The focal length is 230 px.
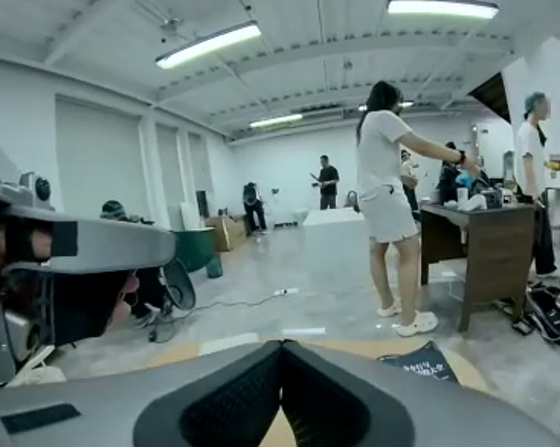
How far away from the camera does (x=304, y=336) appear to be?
145.8 cm

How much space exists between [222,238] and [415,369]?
3.84m

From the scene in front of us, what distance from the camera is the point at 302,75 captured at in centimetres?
333.2

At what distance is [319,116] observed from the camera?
464.7 centimetres

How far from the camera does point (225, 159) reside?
523.9 cm

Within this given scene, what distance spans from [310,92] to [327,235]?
3111 mm

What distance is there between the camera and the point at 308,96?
408.9cm

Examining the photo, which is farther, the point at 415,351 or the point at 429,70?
the point at 429,70

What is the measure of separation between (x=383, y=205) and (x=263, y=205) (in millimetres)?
4230

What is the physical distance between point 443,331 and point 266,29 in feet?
10.79

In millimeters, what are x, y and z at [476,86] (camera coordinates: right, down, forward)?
(3631, -2556, 3033)

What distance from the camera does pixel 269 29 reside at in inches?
84.94

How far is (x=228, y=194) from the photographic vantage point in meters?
5.28

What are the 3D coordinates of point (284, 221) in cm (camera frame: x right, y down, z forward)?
(10.5, -3.3, 527.4)

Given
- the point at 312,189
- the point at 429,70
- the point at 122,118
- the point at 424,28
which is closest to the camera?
the point at 424,28

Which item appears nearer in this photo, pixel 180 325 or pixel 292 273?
pixel 180 325

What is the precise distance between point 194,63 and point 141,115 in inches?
46.10

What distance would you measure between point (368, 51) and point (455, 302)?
302.9cm

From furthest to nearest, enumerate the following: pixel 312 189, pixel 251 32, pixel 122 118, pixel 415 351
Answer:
pixel 312 189 → pixel 122 118 → pixel 251 32 → pixel 415 351

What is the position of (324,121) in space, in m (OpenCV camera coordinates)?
(0.955, -2.225, 4.660)

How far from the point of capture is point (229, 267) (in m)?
3.13

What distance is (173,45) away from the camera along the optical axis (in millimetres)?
2070

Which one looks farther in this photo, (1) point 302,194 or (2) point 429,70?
(1) point 302,194
